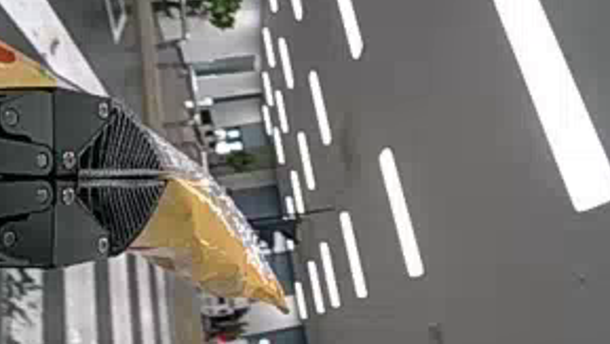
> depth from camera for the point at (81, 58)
13.0 ft.
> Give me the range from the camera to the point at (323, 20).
21.5 ft.
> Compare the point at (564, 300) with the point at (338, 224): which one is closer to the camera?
The point at (564, 300).
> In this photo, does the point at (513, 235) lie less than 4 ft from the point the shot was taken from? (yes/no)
No.
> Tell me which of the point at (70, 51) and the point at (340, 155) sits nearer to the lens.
The point at (70, 51).
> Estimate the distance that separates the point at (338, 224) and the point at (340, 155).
4.5 ft.
